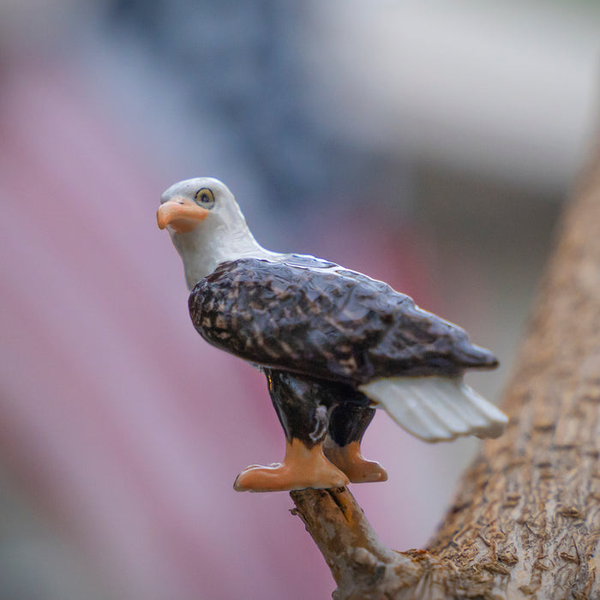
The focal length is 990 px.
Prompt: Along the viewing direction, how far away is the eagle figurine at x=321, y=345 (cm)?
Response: Roughly 13.1 cm from the viewpoint.

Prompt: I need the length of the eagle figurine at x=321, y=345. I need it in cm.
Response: around 5.5 cm

